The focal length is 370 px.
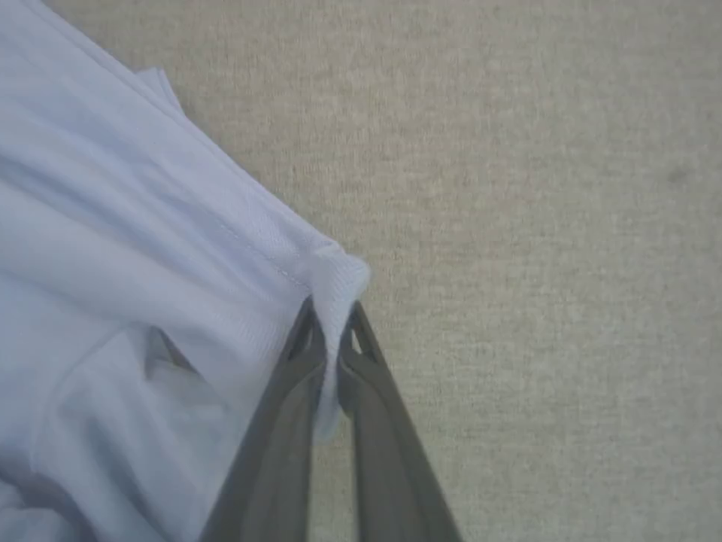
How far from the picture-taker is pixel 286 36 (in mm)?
152

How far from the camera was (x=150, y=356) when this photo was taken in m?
0.13

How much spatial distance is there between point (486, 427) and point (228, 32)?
0.624ft

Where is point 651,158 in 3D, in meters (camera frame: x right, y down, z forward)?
(0.116, -0.045, 0.159)

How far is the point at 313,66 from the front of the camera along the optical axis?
0.15 metres

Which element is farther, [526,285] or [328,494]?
[526,285]

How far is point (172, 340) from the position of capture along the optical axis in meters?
0.13

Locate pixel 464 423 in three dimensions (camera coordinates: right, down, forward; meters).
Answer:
(0.038, 0.057, 0.143)

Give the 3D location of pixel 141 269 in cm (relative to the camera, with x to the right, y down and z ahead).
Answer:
(-8.1, -0.1, 12.8)

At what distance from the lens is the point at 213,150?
0.13m

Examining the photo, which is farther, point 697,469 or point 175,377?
point 697,469

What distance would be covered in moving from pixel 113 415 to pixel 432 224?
5.40 inches

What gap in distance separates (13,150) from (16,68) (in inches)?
1.48

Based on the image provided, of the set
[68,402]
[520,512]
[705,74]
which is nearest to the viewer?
[68,402]

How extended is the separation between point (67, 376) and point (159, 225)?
2.54 inches

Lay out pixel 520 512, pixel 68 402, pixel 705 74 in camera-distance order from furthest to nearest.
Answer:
1. pixel 705 74
2. pixel 520 512
3. pixel 68 402

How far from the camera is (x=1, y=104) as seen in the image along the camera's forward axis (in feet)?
0.42

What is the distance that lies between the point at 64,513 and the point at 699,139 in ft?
0.95

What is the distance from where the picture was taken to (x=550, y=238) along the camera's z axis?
5.95 inches

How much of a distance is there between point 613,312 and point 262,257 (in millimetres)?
134

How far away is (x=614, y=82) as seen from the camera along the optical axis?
162 millimetres

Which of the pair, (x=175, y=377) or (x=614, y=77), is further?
(x=614, y=77)

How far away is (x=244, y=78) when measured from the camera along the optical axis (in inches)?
5.81
